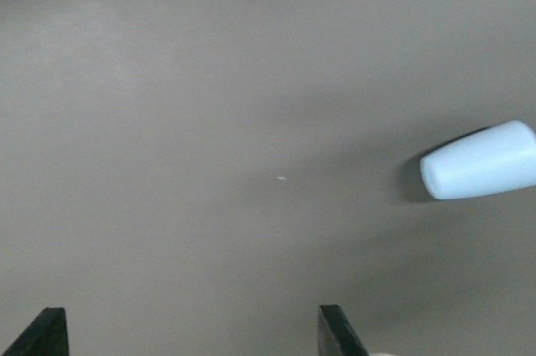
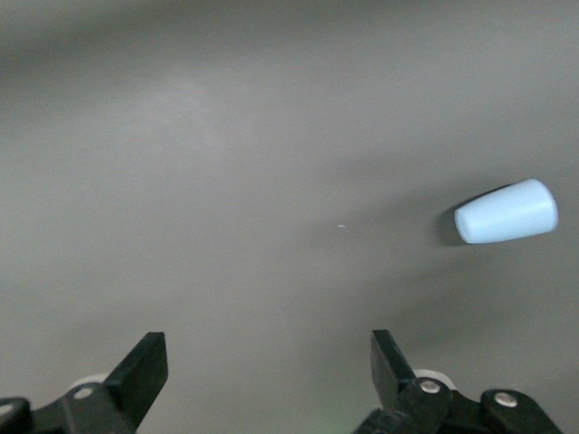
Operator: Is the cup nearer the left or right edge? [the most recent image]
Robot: right
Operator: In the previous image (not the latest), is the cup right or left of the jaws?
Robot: right
